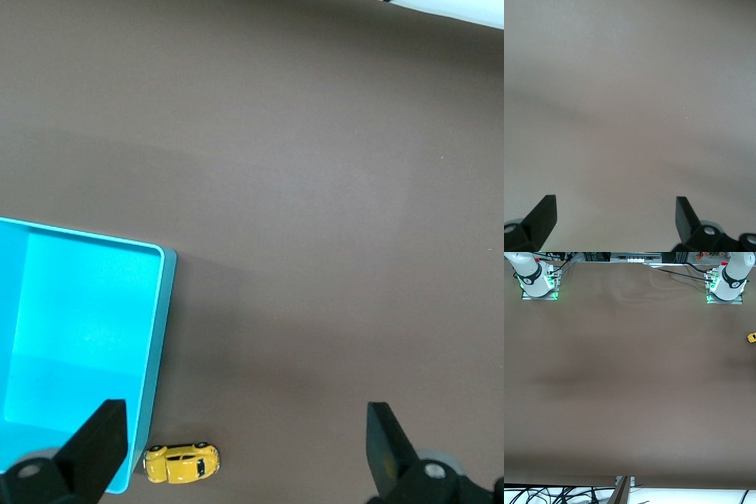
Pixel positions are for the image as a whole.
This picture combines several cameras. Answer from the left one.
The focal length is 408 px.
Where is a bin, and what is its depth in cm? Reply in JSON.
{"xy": [152, 347], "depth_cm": 53.9}
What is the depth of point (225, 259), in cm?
60.4
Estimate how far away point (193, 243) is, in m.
0.60
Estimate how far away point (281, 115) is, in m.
0.59
